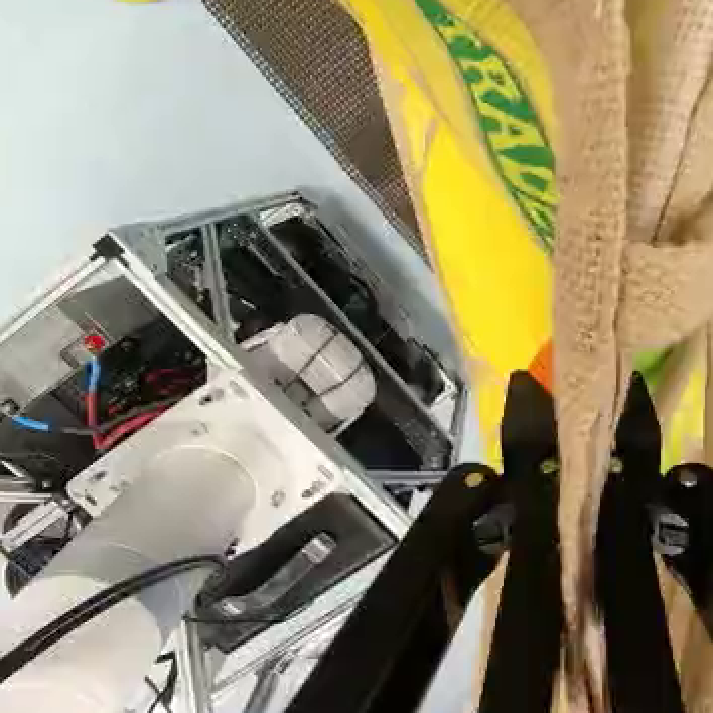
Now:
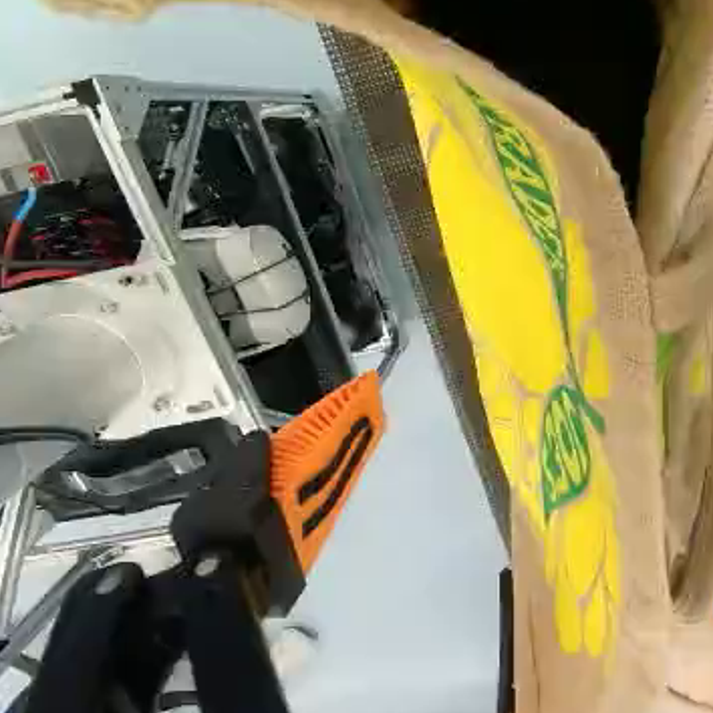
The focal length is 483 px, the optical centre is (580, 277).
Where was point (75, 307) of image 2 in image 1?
[171, 440]
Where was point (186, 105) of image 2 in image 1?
[196, 232]
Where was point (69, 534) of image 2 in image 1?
[240, 661]
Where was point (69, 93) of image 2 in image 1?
[94, 254]
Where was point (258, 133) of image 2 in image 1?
[267, 239]
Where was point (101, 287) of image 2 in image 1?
[186, 413]
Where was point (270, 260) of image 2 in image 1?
[321, 341]
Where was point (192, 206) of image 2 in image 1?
[236, 324]
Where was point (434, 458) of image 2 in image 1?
hidden
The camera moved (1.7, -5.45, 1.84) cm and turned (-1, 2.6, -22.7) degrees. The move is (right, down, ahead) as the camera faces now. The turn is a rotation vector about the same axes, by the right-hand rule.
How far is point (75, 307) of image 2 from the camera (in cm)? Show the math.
Match in image 1: (171, 440)
Lens distortion: too large to triangulate
Depth ≈ 48.8 cm
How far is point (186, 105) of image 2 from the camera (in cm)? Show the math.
Match in image 1: (196, 232)
Lens distortion: small
With the camera's turn undone = (196, 232) rotated by (1, -2.6, 22.7) degrees = (209, 67)
Shift in y = 67 - 105 = -38 px
Pixels from centre = 67 - 277 = -210 px
Depth = (focal length * move down - pixels from centre * move ahead) / shift = (483 * (-5.45) - (-210) * 1.84) / (-38) = (-2632.35 - (-386.4)) / (-38) = -2245.95 / (-38) = 59.1 cm
